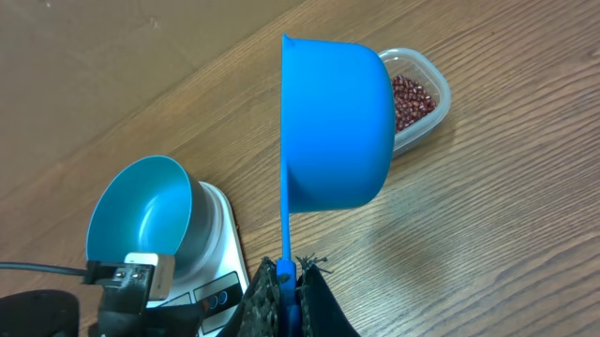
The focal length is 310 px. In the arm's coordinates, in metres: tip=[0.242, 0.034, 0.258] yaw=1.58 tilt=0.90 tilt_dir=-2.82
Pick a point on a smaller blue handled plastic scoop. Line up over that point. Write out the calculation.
Smaller blue handled plastic scoop: pixel (338, 116)
Where the gripper would land: (389, 295)
Error right in the picture: about 0.018 m (as if seen from straight overhead; perspective puts the point's pixel left of the landing spot)
Error up in the picture: about 0.048 m
Picture right, in the arm's axes = (cos(yaw), sin(yaw)) = (cos(1.58), sin(1.58)) = (-0.009, 1.000)
Picture up, in the arm's axes = (-sin(yaw), cos(yaw)) = (-1.000, -0.009)
Move = error right * picture right + error up * picture up = 0.018 * (-0.009, 1.000) + 0.048 * (-1.000, -0.009) = (-0.048, 0.018) m
Target = tip + move = (0.242, 0.034) + (-0.048, 0.018) = (0.194, 0.052) m
Length of the move = sqrt((-0.048)^2 + 0.018^2) = 0.051 m
Lined up to begin with (within 0.02 m)? 0.051 >= 0.02, so no
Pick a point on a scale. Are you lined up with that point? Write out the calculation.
Scale: pixel (211, 285)
Where the gripper would land: (389, 295)
Error right in the picture: about -0.218 m
Error up in the picture: about 0.012 m
Picture right, in the arm's axes = (cos(yaw), sin(yaw)) = (cos(1.58), sin(1.58)) = (-0.009, 1.000)
Picture up, in the arm's axes = (-sin(yaw), cos(yaw)) = (-1.000, -0.009)
Move = error right * picture right + error up * picture up = -0.218 * (-0.009, 1.000) + 0.012 * (-1.000, -0.009) = (-0.010, -0.218) m
Target = tip + move = (0.242, 0.034) + (-0.010, -0.218) = (0.232, -0.184) m
Length of the move = sqrt((-0.010)^2 + (-0.218)^2) = 0.218 m
Lined up (within 0.02 m)? 0.218 >= 0.02, so no
